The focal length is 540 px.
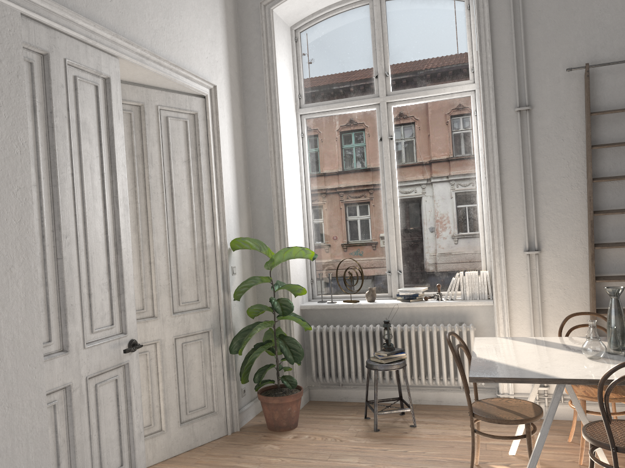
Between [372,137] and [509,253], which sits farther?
[372,137]

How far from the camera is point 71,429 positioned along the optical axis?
114 inches

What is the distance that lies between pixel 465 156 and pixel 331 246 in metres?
1.55

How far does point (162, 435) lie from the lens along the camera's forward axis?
4.03 metres

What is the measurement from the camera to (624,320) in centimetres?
329

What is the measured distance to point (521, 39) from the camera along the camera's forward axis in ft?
14.3

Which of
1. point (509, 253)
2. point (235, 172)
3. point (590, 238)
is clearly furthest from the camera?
point (235, 172)

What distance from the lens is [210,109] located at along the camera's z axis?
451 centimetres

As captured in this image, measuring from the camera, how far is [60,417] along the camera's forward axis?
2.84m

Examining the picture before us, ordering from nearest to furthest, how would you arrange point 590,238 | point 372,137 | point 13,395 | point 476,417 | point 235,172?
point 13,395 < point 476,417 < point 590,238 < point 235,172 < point 372,137

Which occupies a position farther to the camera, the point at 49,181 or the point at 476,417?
the point at 476,417

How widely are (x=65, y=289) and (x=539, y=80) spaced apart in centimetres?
378

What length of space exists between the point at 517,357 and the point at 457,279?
1586 millimetres

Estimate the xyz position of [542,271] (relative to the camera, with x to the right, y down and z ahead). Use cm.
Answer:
(185, 27, 437)

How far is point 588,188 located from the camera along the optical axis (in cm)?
417

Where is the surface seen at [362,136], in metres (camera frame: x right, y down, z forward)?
(0.49, -1.00, 5.32)

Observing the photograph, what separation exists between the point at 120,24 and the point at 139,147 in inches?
35.3

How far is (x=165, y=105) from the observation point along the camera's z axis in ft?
13.7

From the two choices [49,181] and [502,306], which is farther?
[502,306]

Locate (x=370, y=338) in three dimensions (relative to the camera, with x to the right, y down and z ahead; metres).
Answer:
(0.52, 0.91, 4.91)

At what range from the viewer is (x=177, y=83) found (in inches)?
160

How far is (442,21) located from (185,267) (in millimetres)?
3261

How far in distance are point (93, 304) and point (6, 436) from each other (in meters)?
0.84
